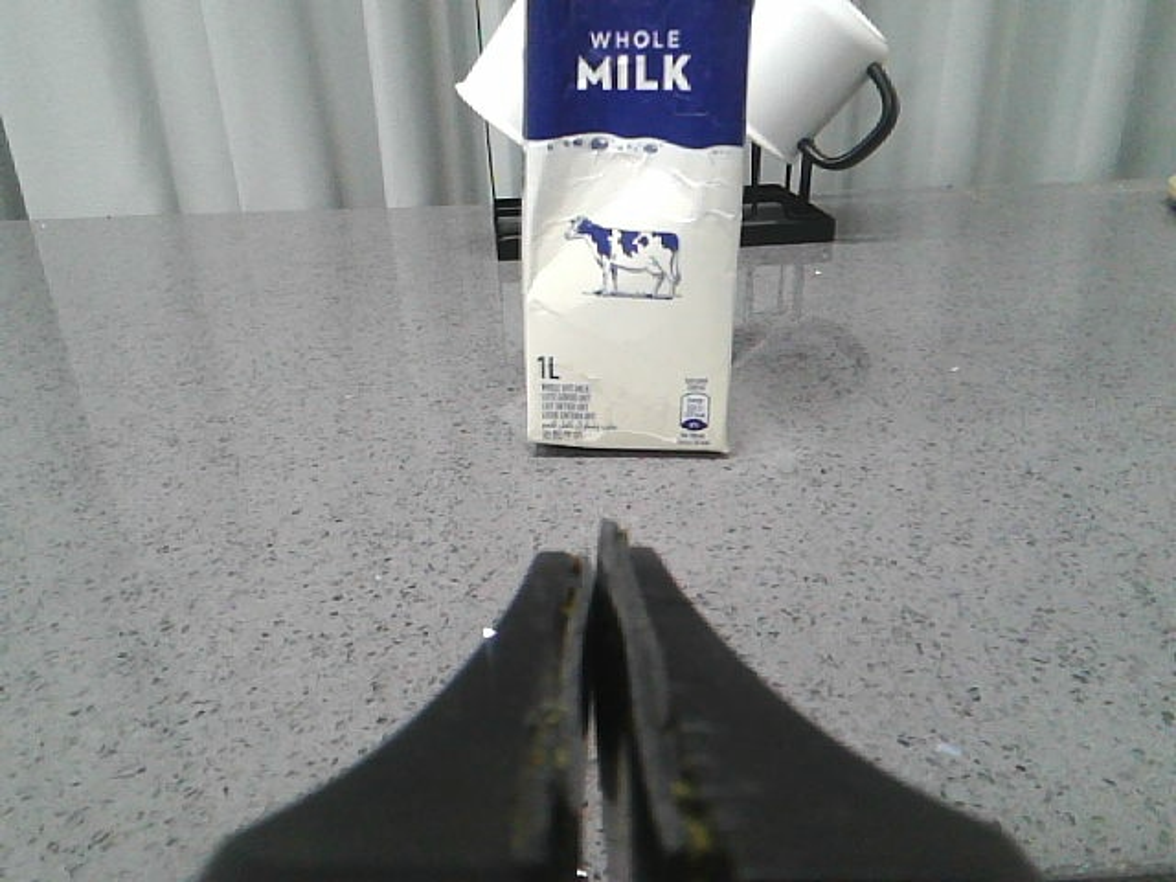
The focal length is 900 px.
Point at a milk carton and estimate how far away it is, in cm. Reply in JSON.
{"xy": [634, 81], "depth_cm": 28.1}
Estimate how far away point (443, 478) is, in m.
0.322
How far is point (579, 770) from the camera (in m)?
0.074
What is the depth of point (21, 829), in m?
0.189
